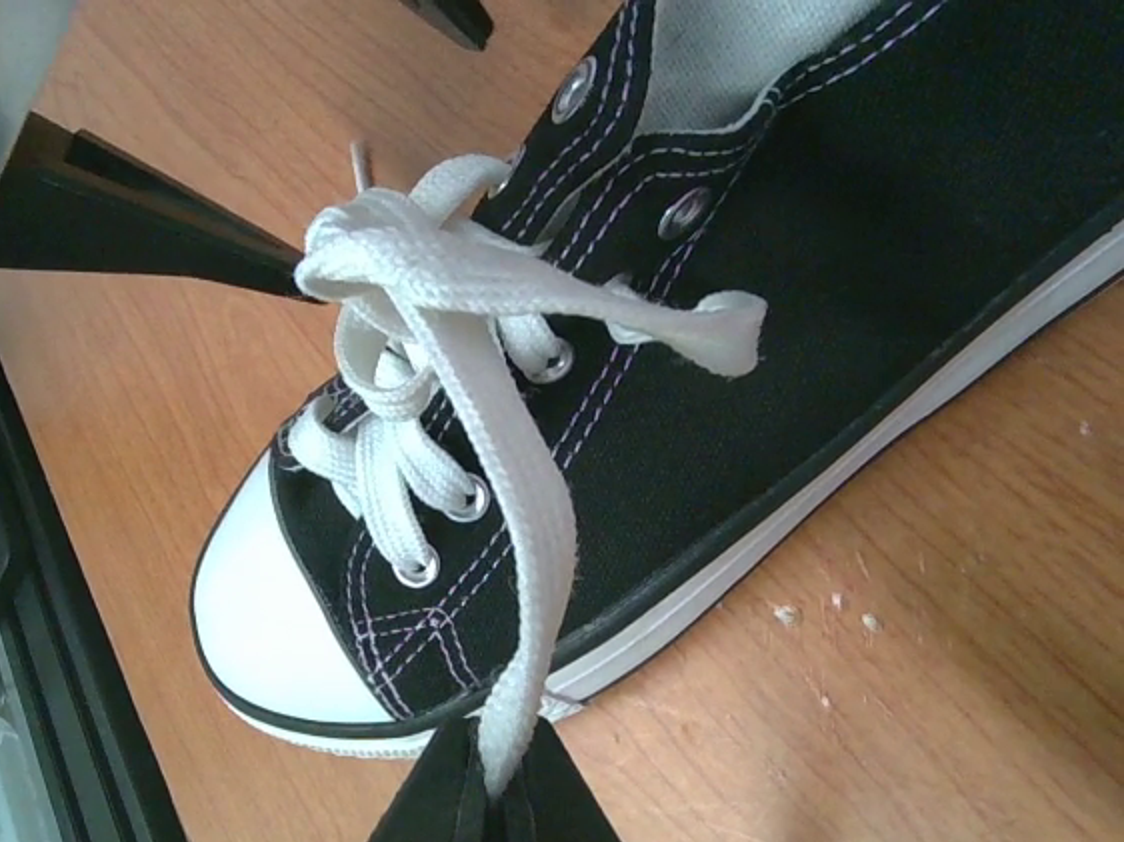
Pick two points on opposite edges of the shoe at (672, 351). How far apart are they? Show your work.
Real span ≈ 7.7 cm
Opposite edges: (525, 142), (794, 524)
Apparent span = √((794 - 525)² + (524 - 142)²) = 467 px
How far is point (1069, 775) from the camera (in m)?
0.119
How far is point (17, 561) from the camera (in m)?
0.343
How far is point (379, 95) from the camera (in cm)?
23.0
